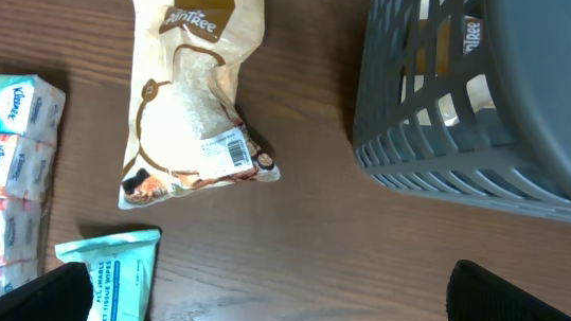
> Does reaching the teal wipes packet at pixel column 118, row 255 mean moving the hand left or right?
left
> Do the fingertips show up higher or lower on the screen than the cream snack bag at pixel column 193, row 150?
lower
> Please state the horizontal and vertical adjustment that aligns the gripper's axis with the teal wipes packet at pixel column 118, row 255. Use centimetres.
left: 11.8; down: 13.4
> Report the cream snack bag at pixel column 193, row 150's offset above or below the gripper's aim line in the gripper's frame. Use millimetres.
down: 60
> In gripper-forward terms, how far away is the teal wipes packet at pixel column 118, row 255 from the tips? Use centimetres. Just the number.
16.2
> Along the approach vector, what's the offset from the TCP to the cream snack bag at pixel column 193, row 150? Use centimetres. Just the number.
22.1
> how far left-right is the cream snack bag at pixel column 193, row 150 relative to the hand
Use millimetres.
left: 55
